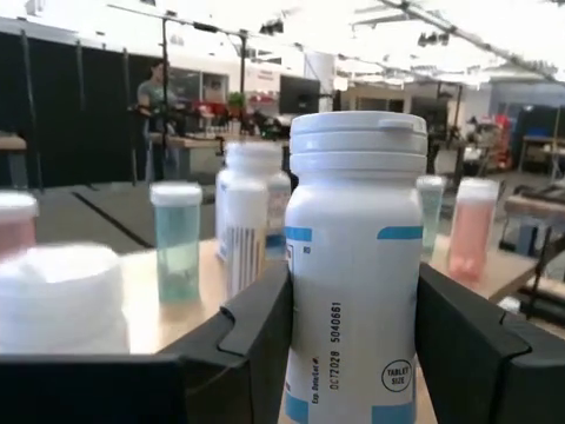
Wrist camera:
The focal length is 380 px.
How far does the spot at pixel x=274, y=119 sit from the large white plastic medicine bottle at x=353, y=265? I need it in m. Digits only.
3.977

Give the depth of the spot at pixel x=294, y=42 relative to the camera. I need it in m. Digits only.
4.893

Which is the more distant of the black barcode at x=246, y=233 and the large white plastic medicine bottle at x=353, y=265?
black barcode

